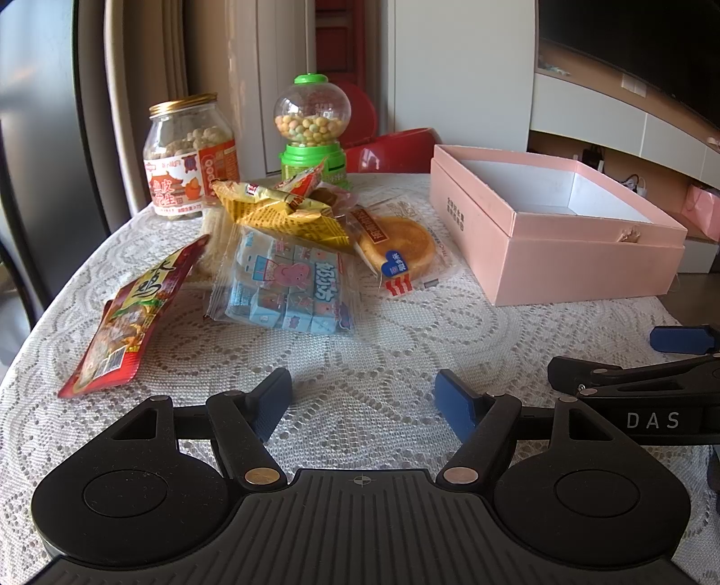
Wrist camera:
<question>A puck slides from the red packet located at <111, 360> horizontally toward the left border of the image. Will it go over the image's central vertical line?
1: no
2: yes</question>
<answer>1</answer>
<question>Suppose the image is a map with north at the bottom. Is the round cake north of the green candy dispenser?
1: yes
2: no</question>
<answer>1</answer>
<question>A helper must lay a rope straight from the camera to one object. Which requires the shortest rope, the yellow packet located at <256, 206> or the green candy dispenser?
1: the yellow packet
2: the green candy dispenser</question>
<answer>1</answer>
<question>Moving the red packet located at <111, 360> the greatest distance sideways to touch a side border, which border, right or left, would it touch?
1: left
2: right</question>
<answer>2</answer>
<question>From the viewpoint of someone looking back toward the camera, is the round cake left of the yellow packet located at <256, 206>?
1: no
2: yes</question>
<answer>2</answer>
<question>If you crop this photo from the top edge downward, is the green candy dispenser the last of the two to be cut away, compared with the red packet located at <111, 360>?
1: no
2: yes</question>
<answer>1</answer>
